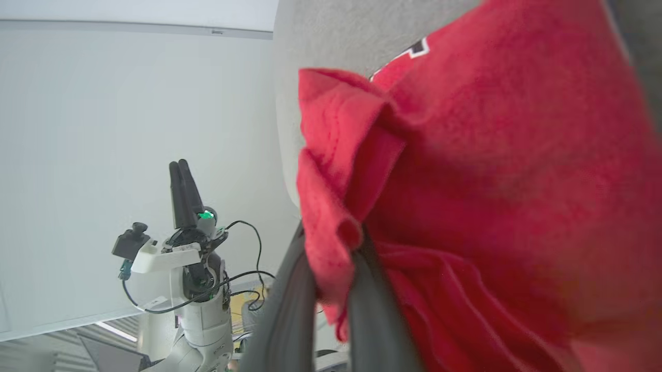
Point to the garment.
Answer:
(491, 181)

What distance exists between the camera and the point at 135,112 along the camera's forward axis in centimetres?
69.5

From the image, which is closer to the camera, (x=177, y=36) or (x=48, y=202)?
(x=48, y=202)

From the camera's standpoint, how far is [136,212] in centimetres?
69.3

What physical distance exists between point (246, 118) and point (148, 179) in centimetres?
33.2

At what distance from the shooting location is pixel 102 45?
664 millimetres

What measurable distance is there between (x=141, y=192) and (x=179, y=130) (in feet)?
0.677

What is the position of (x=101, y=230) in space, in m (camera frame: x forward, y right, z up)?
(0.665, -0.622, -0.130)

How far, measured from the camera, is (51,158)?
0.620 metres

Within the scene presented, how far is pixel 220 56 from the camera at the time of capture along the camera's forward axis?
78.3 centimetres

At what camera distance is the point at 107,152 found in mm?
669

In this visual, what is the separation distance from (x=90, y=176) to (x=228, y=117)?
400mm

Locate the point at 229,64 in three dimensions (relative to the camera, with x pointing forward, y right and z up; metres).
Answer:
(0.791, -0.318, 0.372)

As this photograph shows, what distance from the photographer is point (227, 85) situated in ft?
2.578

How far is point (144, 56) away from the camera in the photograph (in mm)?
706

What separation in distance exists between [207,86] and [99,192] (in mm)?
423
